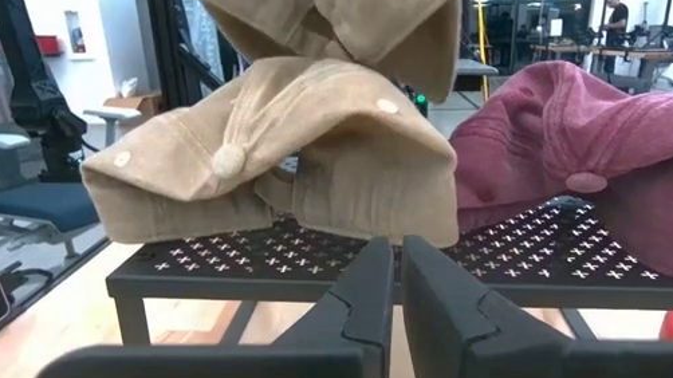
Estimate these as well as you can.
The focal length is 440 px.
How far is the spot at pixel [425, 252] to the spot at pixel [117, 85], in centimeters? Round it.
Around 422 centimeters.
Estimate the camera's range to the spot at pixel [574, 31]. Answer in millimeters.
The camera is 3957 millimeters from the spot at pixel [574, 31].
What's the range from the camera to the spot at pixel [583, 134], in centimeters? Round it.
I'd estimate 22 centimeters.
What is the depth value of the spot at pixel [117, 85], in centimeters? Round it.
376 centimeters or so.
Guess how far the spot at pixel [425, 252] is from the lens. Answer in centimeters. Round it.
Its depth is about 9 centimeters.
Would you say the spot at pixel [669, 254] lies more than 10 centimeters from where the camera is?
Yep.
